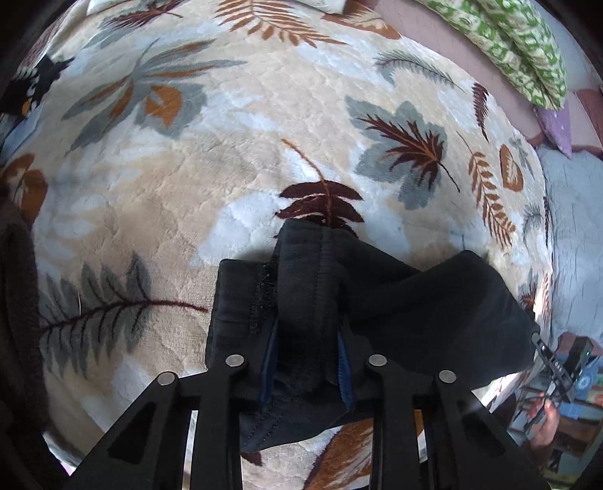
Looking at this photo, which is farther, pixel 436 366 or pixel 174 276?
pixel 436 366

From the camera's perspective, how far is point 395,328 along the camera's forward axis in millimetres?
171

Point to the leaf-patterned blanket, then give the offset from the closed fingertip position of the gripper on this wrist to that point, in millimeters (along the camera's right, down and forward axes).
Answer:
[226,150], offset (-55, -111, 16)

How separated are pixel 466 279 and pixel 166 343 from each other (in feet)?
0.874

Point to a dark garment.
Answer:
(43, 80)

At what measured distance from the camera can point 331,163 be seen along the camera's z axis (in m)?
0.178

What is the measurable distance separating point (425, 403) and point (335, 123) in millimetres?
214

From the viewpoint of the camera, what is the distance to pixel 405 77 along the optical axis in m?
0.236

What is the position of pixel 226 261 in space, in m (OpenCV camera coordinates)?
(-0.045, 0.002, 0.129)

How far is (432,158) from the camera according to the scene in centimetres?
22.7

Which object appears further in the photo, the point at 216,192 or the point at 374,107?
the point at 374,107

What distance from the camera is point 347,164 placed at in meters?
0.184

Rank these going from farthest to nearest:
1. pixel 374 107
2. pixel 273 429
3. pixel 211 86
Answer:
1. pixel 374 107
2. pixel 211 86
3. pixel 273 429

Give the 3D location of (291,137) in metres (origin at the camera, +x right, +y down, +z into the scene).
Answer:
(-0.010, -0.096, 0.168)

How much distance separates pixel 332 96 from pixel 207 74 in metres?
0.123

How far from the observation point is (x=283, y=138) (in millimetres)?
166

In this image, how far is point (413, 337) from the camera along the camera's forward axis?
175 millimetres

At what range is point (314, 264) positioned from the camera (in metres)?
0.123

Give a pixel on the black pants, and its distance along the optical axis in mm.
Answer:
(395, 301), 169 mm

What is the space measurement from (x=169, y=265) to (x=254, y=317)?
2.62 inches
